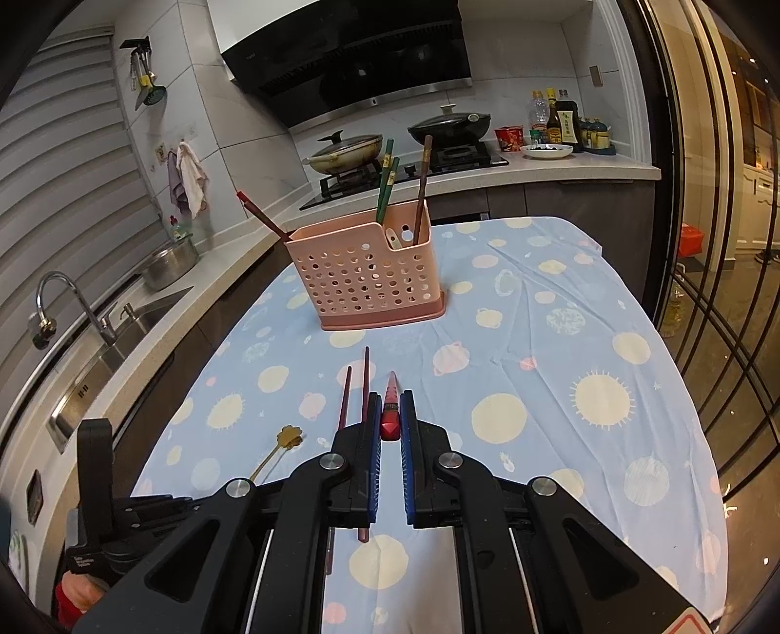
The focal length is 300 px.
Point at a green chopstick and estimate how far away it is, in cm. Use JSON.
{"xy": [394, 168], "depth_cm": 34.2}
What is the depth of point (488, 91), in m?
1.004
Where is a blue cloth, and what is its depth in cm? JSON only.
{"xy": [545, 370], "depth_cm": 28.2}
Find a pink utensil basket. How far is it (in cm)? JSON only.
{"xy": [359, 283], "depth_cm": 38.4}
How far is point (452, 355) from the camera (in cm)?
33.8
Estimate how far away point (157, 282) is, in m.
0.849
